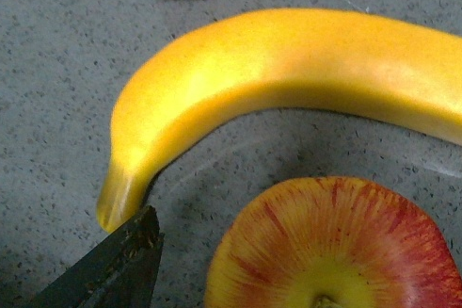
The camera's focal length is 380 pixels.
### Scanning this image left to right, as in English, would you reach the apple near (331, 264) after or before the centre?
After.

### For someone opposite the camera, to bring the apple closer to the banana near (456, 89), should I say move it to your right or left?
Left.

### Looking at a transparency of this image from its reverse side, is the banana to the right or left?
Left.

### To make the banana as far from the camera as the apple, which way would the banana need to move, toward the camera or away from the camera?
Toward the camera.

